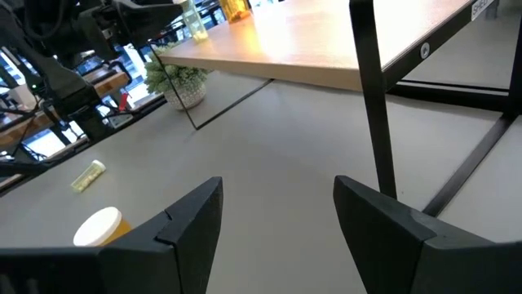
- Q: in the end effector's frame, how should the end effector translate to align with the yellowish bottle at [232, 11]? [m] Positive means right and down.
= -0.053, -0.107
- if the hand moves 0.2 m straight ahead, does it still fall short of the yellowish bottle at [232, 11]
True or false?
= true
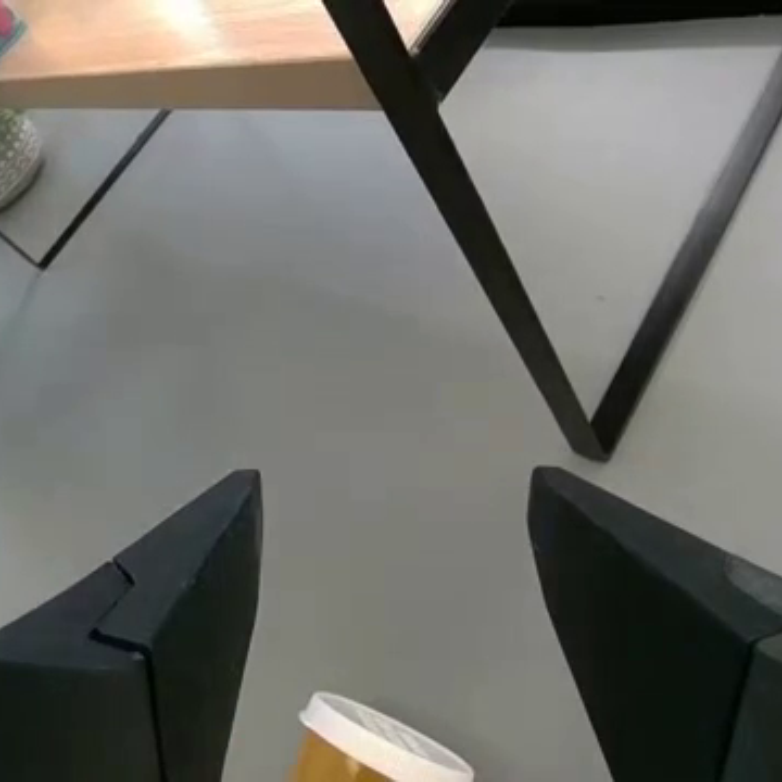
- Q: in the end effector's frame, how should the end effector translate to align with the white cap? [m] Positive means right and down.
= -0.005, +0.084
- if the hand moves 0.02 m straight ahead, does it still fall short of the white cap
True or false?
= true
